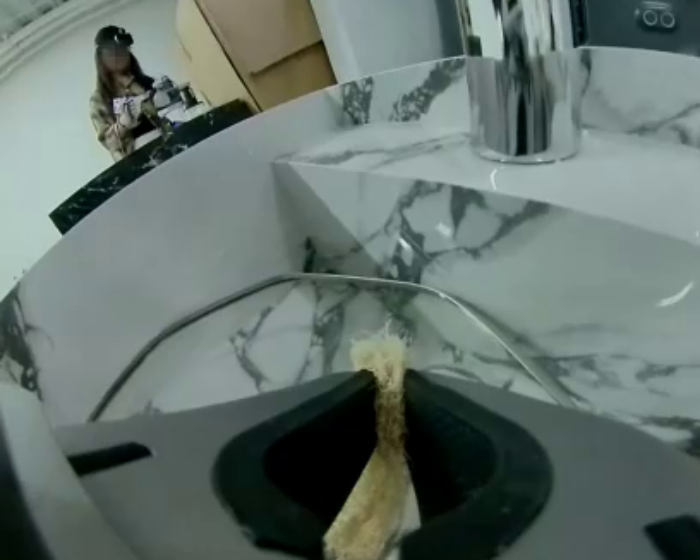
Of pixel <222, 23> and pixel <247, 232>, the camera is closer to pixel <247, 232>.
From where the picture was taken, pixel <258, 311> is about 11 inches away.
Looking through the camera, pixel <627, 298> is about 2 inches away.
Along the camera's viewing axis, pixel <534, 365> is 5 inches out.
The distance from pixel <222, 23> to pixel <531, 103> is 24 inches.
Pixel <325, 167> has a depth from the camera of 6 inches.
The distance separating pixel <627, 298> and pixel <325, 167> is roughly 6 inches.
